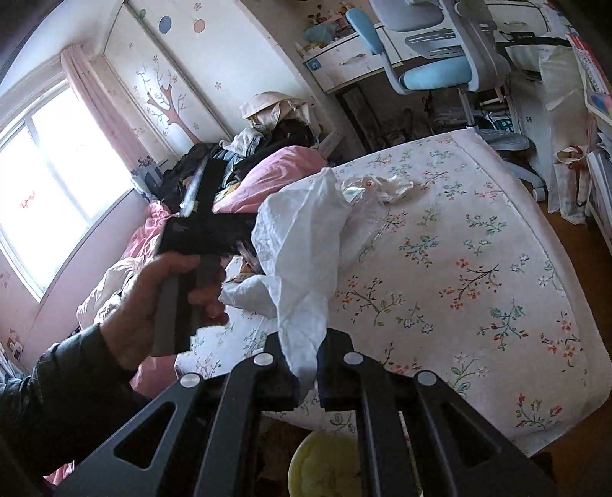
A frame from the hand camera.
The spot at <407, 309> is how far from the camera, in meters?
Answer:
0.187 meters.
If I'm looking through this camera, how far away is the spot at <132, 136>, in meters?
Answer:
1.185 meters.
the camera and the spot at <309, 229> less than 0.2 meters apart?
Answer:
Yes.
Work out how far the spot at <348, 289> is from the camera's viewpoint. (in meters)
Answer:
0.246 meters.
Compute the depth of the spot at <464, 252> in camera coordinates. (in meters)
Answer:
0.188 meters.
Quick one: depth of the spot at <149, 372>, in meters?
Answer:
0.355 meters.
